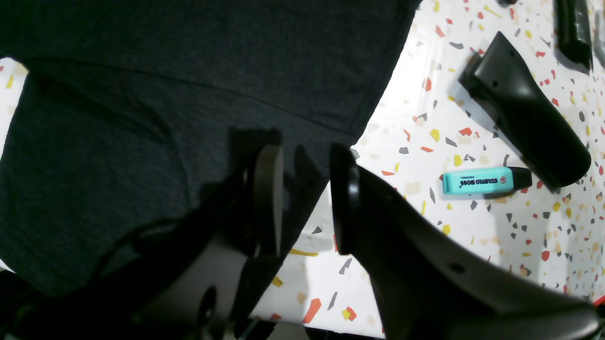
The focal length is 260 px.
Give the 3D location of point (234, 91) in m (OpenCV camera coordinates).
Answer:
(-0.052, -0.060, 0.195)

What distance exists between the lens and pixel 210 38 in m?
0.193

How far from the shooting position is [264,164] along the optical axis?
91 millimetres

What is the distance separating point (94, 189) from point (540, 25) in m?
0.482

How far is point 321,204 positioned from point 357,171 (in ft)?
0.429

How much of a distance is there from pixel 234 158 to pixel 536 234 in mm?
331

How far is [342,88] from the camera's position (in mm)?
219

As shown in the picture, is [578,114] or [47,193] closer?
[47,193]

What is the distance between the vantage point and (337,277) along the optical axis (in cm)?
21.6

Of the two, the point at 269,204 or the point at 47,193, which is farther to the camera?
the point at 47,193

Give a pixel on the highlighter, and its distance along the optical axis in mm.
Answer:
[485,180], 247 mm

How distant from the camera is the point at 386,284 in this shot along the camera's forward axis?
0.240 feet

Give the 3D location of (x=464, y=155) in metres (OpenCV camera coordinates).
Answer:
(0.161, -0.015, 0.259)

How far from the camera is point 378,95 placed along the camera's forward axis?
22.8 cm

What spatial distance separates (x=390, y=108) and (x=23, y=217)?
27.8 cm

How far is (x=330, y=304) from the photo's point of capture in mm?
213

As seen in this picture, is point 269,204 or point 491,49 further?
point 491,49

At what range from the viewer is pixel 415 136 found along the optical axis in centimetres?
24.3
